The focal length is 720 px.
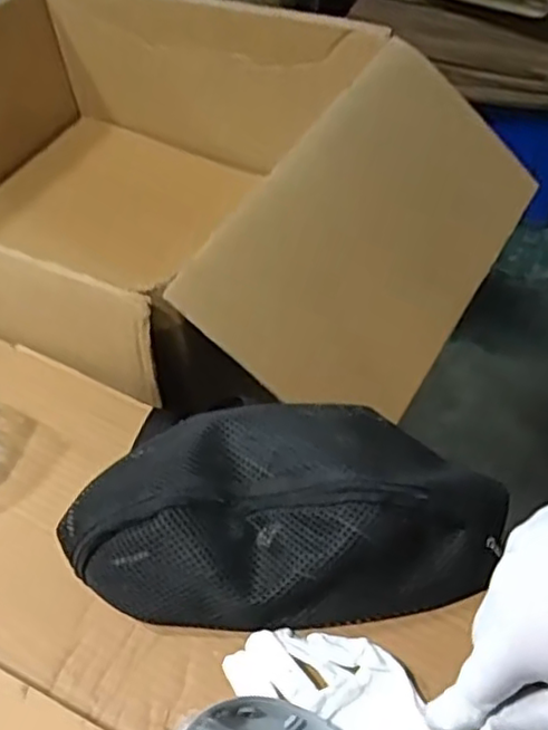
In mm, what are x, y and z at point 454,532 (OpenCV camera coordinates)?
(108, 101, 422)

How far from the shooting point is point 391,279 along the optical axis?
2.480 feet

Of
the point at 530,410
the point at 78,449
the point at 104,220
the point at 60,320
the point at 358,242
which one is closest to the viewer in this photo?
the point at 78,449

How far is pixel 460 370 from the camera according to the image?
145.4 cm

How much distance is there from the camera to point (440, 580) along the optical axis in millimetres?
428

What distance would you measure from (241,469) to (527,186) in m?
0.48

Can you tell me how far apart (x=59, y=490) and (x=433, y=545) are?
0.27 metres

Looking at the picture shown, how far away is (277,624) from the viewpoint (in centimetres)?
42.0

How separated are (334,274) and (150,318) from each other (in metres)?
0.26

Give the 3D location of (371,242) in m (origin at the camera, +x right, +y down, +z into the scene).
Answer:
(0.095, -0.111, 0.746)

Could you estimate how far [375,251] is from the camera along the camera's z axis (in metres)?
0.75

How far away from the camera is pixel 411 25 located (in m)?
1.51

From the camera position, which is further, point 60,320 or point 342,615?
point 60,320

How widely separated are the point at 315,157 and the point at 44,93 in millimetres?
446

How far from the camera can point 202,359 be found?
22.26 inches

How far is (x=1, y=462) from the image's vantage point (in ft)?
1.79

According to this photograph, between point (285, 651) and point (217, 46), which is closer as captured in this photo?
point (285, 651)

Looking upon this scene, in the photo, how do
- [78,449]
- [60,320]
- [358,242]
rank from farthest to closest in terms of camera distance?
[358,242] > [60,320] > [78,449]

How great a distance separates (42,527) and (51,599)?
0.06m

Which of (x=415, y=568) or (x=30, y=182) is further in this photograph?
(x=30, y=182)

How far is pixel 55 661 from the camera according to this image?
423 millimetres

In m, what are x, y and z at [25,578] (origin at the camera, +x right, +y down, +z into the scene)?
(-0.168, 0.144, 0.470)

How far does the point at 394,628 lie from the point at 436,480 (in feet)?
0.31
